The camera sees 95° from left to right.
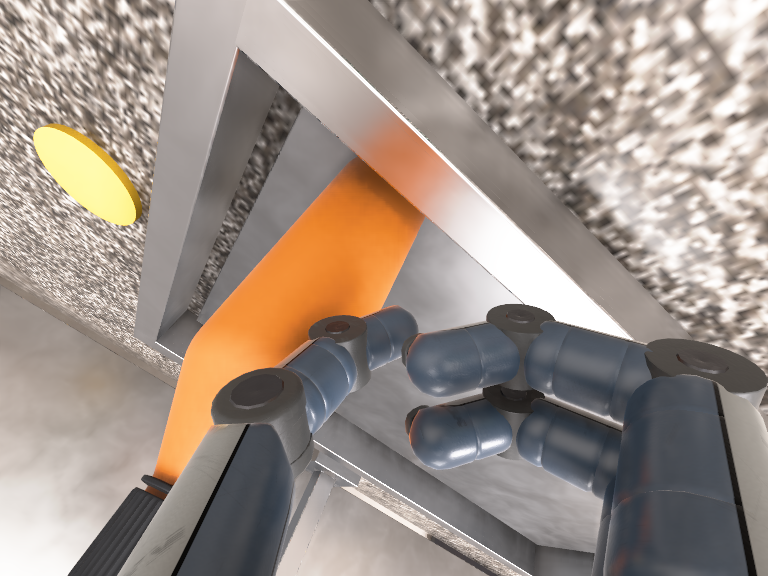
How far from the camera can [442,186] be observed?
0.159 meters

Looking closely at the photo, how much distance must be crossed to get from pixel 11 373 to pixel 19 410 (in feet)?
0.221

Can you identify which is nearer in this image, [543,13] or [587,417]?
[587,417]

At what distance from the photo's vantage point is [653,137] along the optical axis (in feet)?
0.557

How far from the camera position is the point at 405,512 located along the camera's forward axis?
2.923ft

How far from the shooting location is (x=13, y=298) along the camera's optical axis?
661mm

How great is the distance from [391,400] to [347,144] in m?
0.343

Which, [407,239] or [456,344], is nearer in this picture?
[456,344]

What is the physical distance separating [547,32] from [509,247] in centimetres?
9.5

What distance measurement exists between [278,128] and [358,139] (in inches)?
4.30

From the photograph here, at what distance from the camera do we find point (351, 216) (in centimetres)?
16.4

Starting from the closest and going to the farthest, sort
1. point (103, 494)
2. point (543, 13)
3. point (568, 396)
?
point (568, 396)
point (543, 13)
point (103, 494)

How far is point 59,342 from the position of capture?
0.672m

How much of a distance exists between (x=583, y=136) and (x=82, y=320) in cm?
89.3

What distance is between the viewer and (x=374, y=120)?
0.489 feet

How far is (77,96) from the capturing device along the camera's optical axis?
28.3 centimetres

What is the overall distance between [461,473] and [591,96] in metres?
0.512

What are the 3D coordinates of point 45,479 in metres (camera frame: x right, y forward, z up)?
(-0.565, 0.591, -0.320)

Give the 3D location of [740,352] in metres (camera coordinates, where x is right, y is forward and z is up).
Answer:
(0.237, 0.235, -0.043)

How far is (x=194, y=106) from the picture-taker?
0.176 metres

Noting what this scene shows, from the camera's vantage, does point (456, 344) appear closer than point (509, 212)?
Yes

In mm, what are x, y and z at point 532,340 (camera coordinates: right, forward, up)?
(34, 81, -12)

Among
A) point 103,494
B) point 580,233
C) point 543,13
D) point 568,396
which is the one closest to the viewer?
point 568,396
